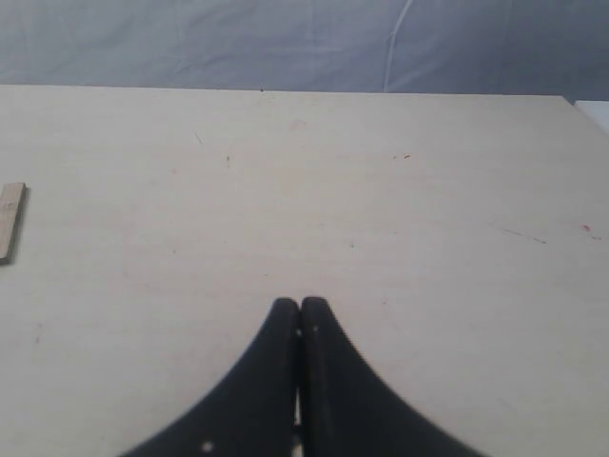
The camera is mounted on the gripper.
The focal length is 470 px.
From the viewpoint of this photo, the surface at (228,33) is 0.756m away.
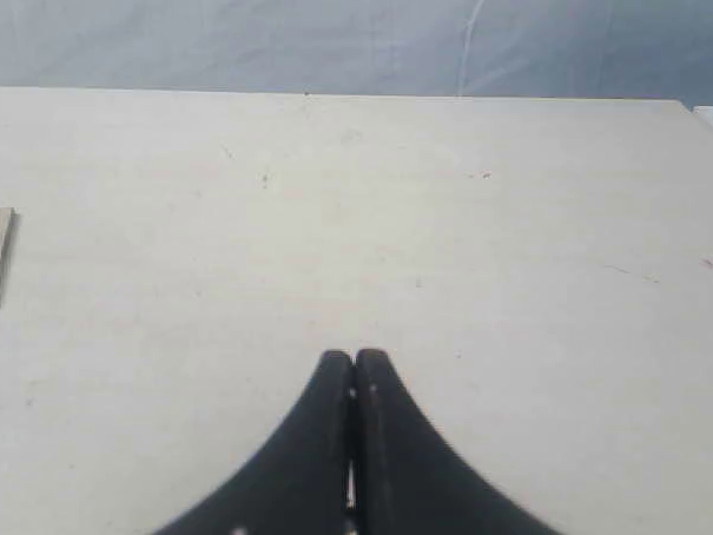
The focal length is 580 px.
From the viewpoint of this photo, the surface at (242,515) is 0.064m away.
